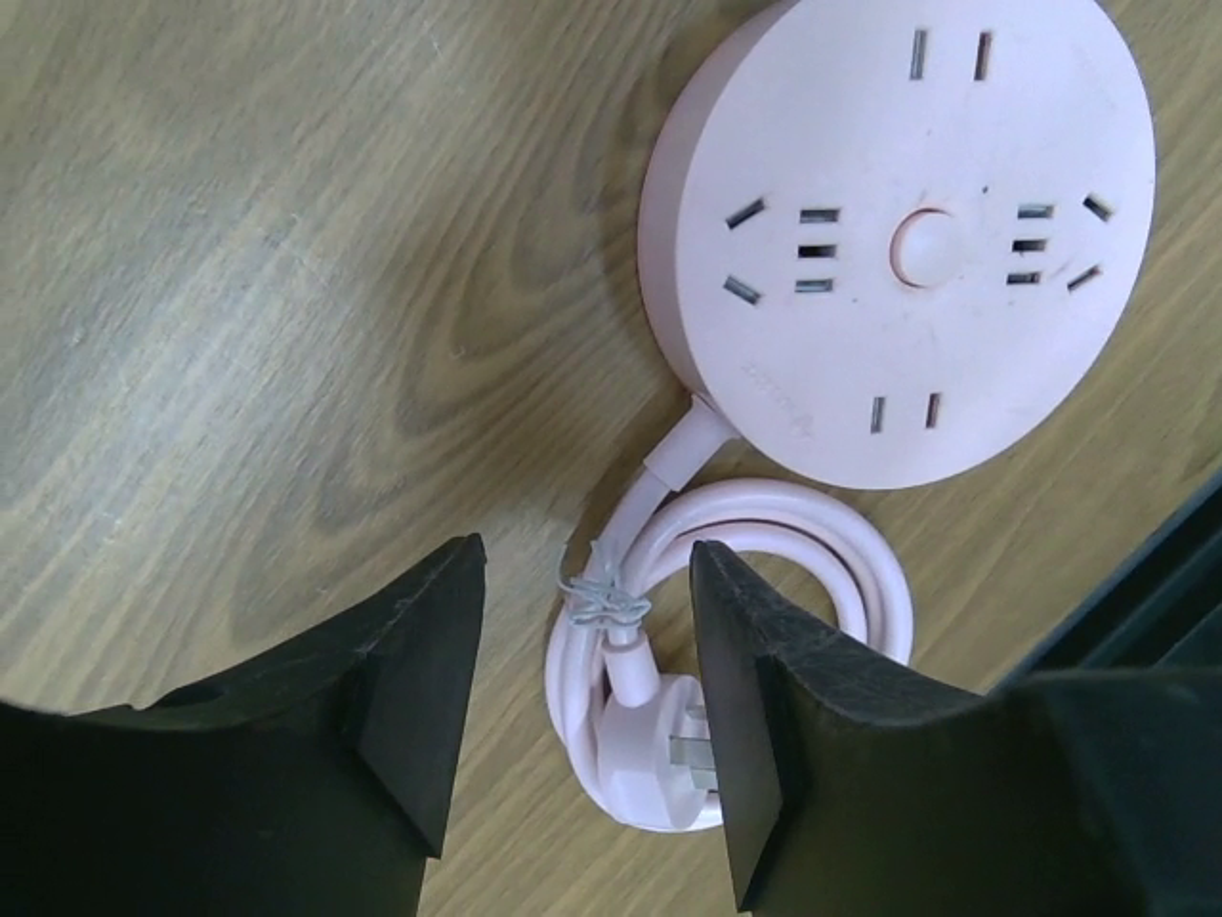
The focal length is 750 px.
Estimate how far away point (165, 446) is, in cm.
15.5
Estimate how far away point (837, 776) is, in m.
0.05
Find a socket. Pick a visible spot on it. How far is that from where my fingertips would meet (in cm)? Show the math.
Where the fingertips would meet: pixel (587, 550), depth ~ 14.9 cm
Socket: pixel (888, 258), depth ~ 14.1 cm
Forward = object depth - fingertip depth = 14.1 - 14.9 = -0.8 cm
Right of the fingertips ~ 5.7 cm
Down from the fingertips ~ -5.6 cm
Total distance = sqrt(forward**2 + right**2 + down**2) = sqrt((-0.8)**2 + 5.7**2 + (-5.6)**2) = 8.0 cm
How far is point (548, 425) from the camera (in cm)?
17.0
